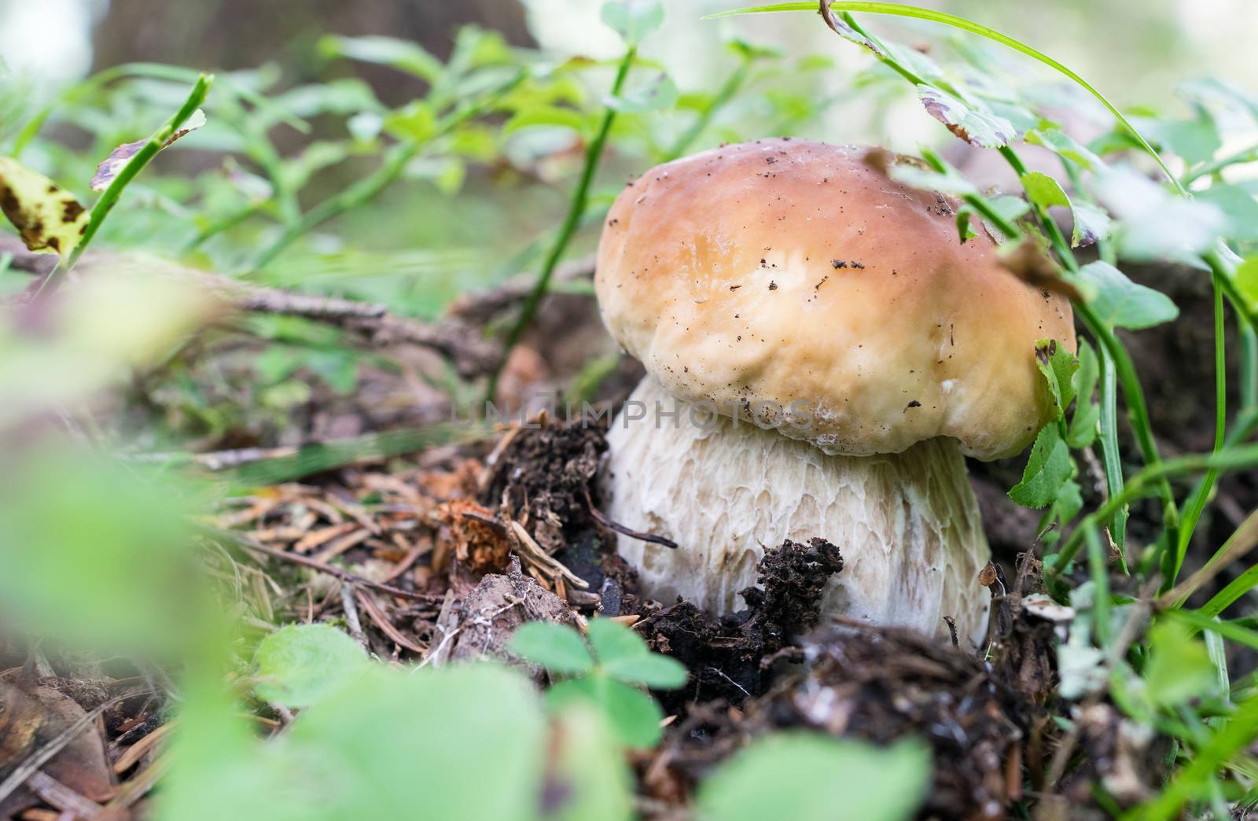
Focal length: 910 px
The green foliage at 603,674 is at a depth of 13.5 cm.
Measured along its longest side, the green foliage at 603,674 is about 2.5 cm.
